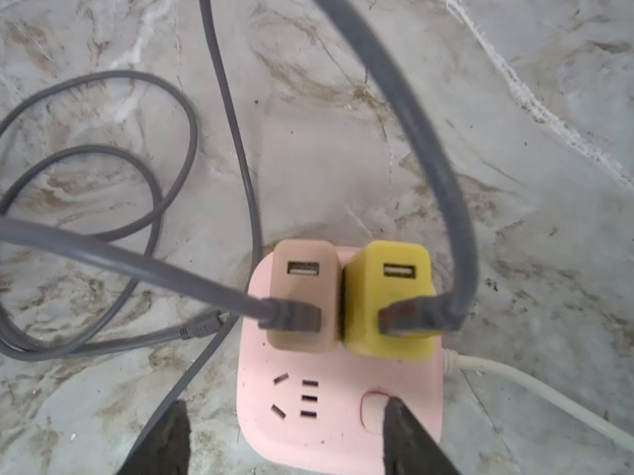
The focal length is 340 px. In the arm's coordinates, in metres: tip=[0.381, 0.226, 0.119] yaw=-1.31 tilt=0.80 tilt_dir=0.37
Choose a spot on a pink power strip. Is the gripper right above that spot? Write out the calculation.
Pink power strip: at (309, 398)
Spot straight below the gripper: (305, 389)
Offset right in the image: about 0.002 m
Offset up in the image: about -0.005 m
Image right, in the arm's axes = (cos(yaw), sin(yaw)) = (cos(-1.31), sin(-1.31)) = (0.258, -0.966)
Image up, in the arm's axes = (-sin(yaw), cos(yaw)) = (0.966, 0.258)
Move = offset right * image right + offset up * image up = 0.002 * (0.258, -0.966) + (-0.005) * (0.966, 0.258) = (-0.004, -0.003) m
New position = tip + move = (0.381, 0.226) + (-0.004, -0.003) = (0.377, 0.223) m
Distance to move = sqrt((-0.004)^2 + (-0.003)^2) = 0.005 m
Lined up (within 0.02 m)? 0.005 < 0.02, so yes
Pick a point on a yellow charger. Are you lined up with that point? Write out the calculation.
Yellow charger: at (387, 273)
Spot straight below the gripper: (305, 389)
Offset right in the image: about 0.034 m
Offset up in the image: about 0.042 m
Image right, in the arm's axes = (cos(yaw), sin(yaw)) = (cos(-1.31), sin(-1.31)) = (0.258, -0.966)
Image up, in the arm's axes = (-sin(yaw), cos(yaw)) = (0.966, 0.258)
Move = offset right * image right + offset up * image up = 0.034 * (0.258, -0.966) + 0.042 * (0.966, 0.258) = (0.049, -0.022) m
New position = tip + move = (0.381, 0.226) + (0.049, -0.022) = (0.430, 0.204) m
Distance to move = sqrt(0.049^2 + (-0.022)^2) = 0.054 m
Lined up (within 0.02 m)? 0.054 >= 0.02, so no
